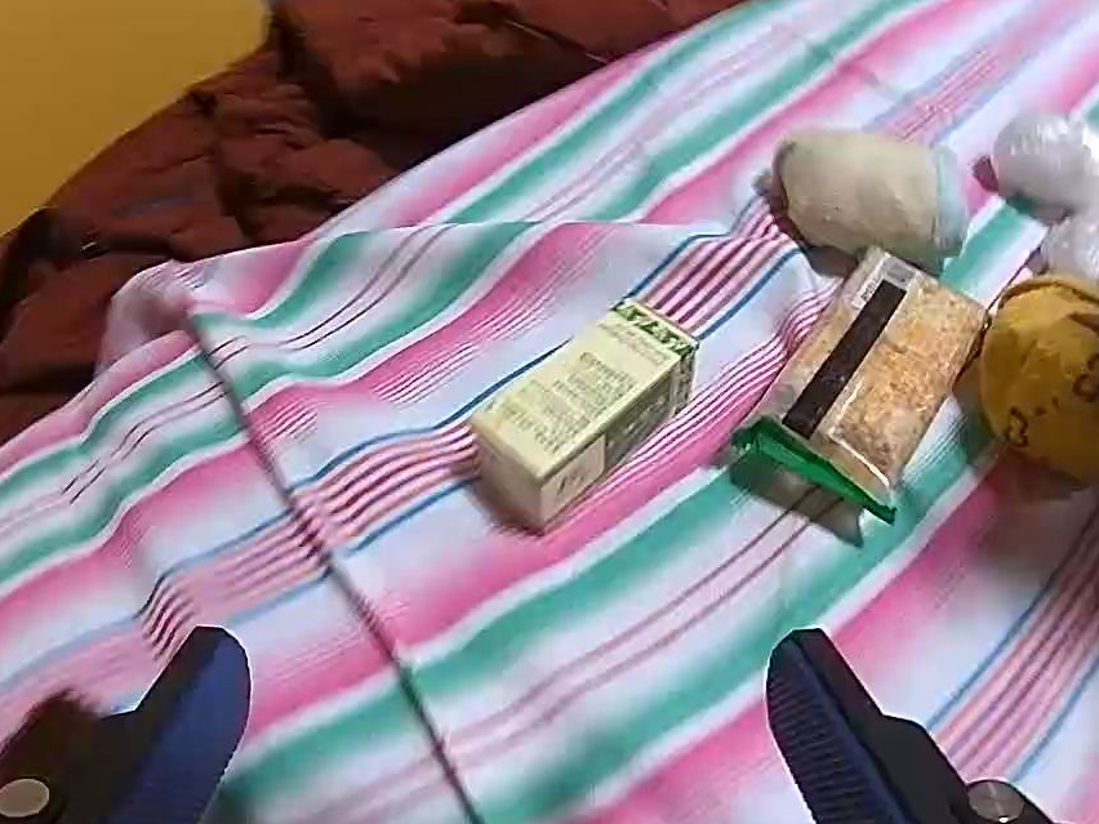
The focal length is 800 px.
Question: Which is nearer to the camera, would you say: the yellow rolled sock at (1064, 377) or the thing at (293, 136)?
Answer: The yellow rolled sock

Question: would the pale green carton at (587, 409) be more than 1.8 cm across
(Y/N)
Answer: Y

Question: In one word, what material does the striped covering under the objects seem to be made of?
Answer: Fabric

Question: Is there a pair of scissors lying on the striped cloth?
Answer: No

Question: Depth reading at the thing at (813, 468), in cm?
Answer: 22.5 cm

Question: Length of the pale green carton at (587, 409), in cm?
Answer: 8.0 cm

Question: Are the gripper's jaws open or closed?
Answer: Open

